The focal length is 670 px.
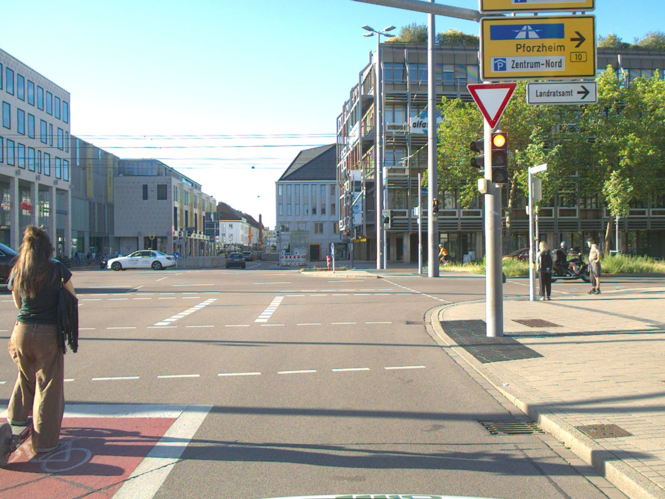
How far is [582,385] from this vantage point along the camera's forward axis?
7118 millimetres

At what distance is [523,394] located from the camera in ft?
22.5

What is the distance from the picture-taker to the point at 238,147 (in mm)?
37028

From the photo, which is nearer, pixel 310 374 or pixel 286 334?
pixel 310 374

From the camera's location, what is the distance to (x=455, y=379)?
7789 mm

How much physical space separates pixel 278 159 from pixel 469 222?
37.0 meters

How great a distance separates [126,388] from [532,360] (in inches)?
198

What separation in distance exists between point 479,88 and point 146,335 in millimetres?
6865

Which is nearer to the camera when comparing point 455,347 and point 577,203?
point 455,347

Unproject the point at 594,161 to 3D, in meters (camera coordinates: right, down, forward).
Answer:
(22.19, -7.11, 56.25)

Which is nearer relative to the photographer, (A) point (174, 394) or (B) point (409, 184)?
(A) point (174, 394)

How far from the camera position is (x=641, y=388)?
22.4 ft

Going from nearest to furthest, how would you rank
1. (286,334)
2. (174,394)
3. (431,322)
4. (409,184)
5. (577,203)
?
(174,394) < (286,334) < (431,322) < (409,184) < (577,203)

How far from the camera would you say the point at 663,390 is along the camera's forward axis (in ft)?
22.1

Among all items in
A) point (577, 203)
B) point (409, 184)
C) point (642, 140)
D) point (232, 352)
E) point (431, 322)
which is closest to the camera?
point (232, 352)

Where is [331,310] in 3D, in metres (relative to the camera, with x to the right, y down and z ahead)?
(-0.03, 1.36, 15.67)

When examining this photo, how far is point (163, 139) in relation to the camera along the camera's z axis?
33.7 m

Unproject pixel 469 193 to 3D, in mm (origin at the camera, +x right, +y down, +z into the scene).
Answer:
(12683, -4967, 62024)

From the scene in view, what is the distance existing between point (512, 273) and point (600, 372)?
2222 centimetres

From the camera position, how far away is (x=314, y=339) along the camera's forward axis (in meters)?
11.1

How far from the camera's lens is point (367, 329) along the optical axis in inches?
485

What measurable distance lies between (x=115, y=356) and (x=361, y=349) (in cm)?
345

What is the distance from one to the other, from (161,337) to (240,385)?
407 cm
